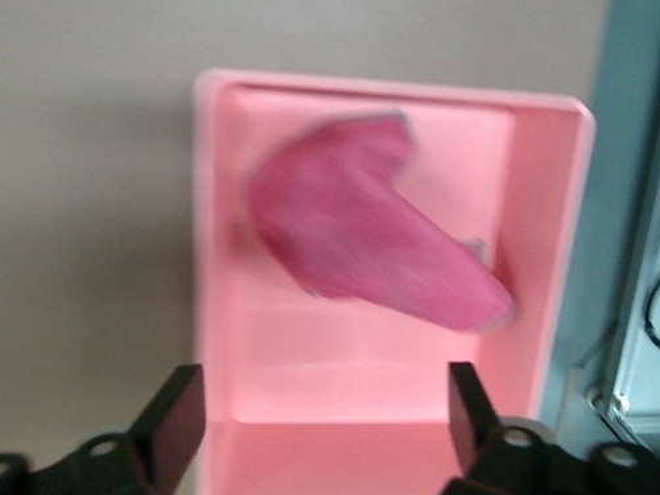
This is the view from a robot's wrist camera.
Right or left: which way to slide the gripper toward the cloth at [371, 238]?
Right.
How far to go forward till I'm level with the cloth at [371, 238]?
~8.4 in.
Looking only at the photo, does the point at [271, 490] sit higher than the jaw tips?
No.
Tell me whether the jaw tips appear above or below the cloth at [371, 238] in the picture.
Below.
